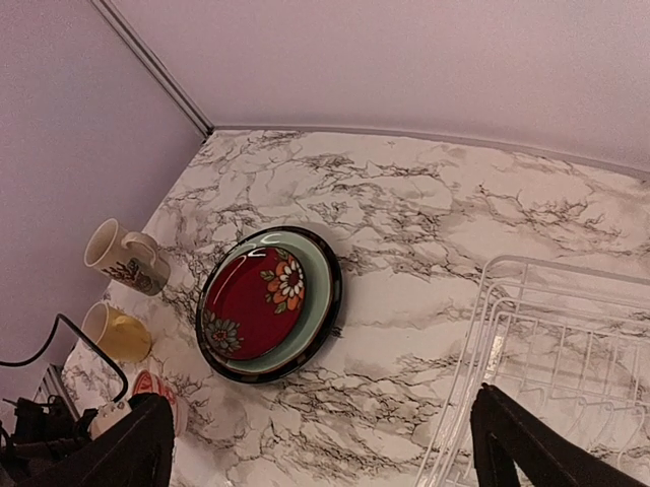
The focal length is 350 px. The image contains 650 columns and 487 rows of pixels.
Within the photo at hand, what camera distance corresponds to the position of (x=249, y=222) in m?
0.575

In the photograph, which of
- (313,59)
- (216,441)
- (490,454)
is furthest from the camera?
(313,59)

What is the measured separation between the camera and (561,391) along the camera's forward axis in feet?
0.863

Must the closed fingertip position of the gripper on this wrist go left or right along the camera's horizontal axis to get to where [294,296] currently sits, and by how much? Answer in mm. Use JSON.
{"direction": "left", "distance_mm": 28}

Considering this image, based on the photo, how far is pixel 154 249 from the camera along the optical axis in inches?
21.45

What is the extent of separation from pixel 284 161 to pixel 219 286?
266 mm

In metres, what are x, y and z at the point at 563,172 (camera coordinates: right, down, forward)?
(0.326, -0.090, 0.378)

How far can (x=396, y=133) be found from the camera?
540 millimetres

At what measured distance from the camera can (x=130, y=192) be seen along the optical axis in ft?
2.477

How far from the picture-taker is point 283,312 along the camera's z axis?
1.369ft

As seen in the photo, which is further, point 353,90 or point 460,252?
point 353,90

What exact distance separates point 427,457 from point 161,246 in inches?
23.33

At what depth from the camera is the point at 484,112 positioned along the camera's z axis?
0.429 meters

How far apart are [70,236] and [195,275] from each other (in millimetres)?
359

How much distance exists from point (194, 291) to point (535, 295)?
490mm

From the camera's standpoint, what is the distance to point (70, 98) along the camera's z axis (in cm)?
58.0

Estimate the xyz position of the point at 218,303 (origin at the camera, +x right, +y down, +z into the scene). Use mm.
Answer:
(-134, 86, 465)

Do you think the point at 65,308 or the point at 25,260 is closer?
the point at 25,260

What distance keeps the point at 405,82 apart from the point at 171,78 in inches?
22.97

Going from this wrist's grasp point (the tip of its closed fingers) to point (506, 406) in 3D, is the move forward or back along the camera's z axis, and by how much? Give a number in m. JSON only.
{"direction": "back", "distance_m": 0.017}

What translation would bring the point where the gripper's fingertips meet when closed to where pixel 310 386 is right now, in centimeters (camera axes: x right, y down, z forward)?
(-0.8, 11.6, 28.9)

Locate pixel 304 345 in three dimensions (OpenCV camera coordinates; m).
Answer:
(-0.013, 0.115, 0.376)

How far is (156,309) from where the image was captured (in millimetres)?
564

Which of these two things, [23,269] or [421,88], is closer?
[421,88]

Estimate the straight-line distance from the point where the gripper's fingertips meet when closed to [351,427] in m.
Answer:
0.288

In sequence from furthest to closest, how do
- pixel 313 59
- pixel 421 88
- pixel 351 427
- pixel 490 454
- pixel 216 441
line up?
pixel 313 59, pixel 421 88, pixel 216 441, pixel 351 427, pixel 490 454

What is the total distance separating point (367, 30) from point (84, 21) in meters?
0.626
